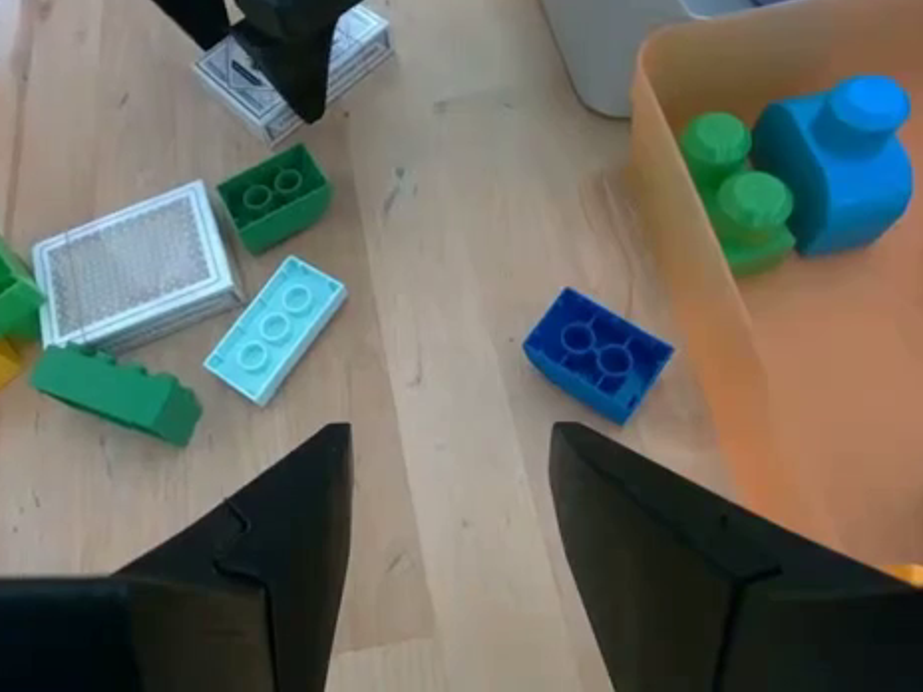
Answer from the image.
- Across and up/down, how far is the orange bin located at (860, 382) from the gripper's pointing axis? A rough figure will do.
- Right 17 cm; down 5 cm
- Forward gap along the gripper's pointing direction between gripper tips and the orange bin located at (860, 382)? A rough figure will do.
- 13 cm
